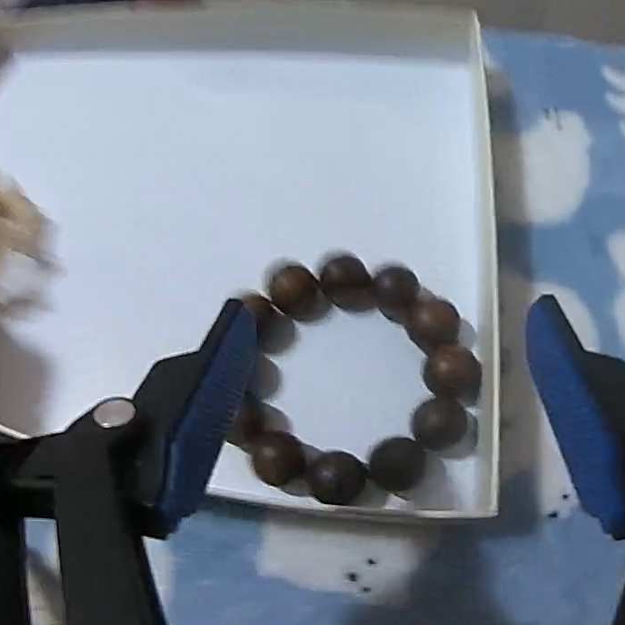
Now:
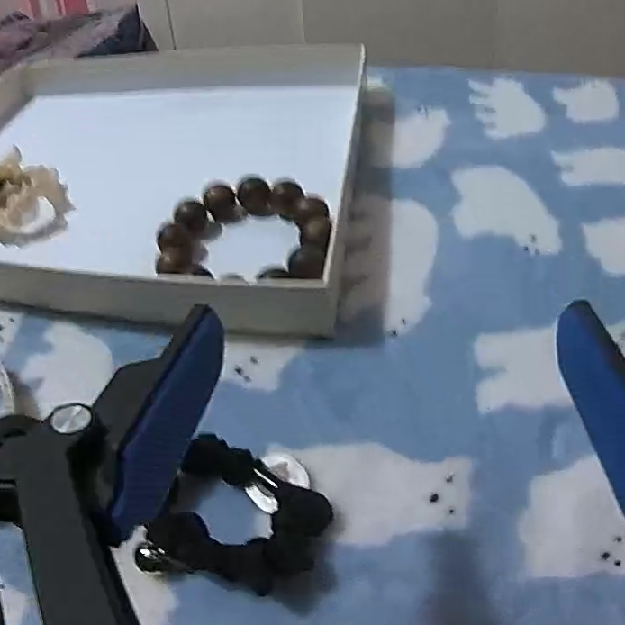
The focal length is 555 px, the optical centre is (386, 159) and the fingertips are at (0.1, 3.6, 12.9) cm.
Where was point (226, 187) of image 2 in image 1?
[302, 270]
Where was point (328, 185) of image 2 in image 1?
[451, 266]
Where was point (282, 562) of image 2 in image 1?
out of view
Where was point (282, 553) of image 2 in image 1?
out of view
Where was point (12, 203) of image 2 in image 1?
out of view
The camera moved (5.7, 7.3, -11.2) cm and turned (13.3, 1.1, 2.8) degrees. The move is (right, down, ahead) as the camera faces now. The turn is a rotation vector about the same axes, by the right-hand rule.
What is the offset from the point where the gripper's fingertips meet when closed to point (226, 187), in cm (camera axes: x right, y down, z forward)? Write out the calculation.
In image 1: (302, 270)
Lens distortion: small
Without the rotation = (302, 270) rotated by (-13.3, -1.1, -2.8) degrees = (293, 419)
Shift in y = 419 - 187 = 232 px
Pixels from centre = 419 - 159 = 260 px
Depth = (focal length * move down - pixels from centre * move ahead) / shift = (555 * 7.3 - 260 * (-11.2)) / 232 = (4051.5 - (-2912)) / 232 = 6963.5 / 232 = 30.0 cm
Right of the camera ≈ -8.9 cm
Down from the camera ≈ 1.6 cm
Offset = (right, down, depth) - fingertips = (-8.9, 1.6, 30.0) - (0.1, 3.6, 12.9) = (-9.0, -2.0, 17.1) cm
Would closing now pinch that exact spot? no
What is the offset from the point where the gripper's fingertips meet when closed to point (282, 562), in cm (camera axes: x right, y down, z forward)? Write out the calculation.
In image 1: out of view, so can't triangulate
Depth by eye ≈ 13.4 cm
Right of the camera ≈ -3.2 cm
Down from the camera ≈ 12.3 cm
Offset = (right, down, depth) - fingertips = (-3.2, 12.3, 13.4) - (0.1, 3.6, 12.9) = (-3.3, 8.7, 0.5) cm
Would closing now pinch that exact spot? no
